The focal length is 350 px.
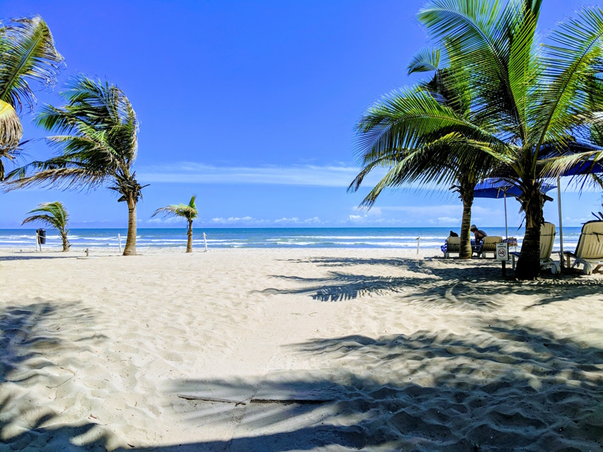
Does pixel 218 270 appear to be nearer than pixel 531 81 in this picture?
No

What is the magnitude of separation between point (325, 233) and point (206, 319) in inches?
2359

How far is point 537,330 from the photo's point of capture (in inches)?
143

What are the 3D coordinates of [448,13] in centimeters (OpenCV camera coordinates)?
(241, -350, 575)

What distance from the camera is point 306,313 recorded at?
16.1 ft

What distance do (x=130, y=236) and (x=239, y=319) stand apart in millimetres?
10574

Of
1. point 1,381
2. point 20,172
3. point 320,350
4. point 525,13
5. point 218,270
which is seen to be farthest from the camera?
point 20,172

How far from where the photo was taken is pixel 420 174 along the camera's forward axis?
24.5 feet

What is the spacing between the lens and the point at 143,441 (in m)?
2.01

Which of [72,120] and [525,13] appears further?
[72,120]

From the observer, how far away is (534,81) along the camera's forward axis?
19.6ft

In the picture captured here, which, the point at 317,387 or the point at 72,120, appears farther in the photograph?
the point at 72,120

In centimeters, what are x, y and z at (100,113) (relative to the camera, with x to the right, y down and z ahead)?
(-722, -405, 1256)

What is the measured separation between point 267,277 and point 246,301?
2.12 meters

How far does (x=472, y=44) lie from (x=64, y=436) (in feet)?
23.7

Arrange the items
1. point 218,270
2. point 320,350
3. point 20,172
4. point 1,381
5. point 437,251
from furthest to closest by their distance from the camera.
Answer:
point 437,251 → point 20,172 → point 218,270 → point 320,350 → point 1,381

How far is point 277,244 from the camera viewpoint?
36188mm

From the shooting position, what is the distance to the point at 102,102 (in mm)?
12266

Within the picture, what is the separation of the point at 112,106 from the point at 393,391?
1351cm

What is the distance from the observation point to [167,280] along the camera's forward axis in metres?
6.73

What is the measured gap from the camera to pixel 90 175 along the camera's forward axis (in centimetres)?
1239

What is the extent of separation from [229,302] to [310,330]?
1.57 meters

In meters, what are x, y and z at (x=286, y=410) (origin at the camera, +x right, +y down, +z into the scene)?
(-0.10, 1.24, 2.36)
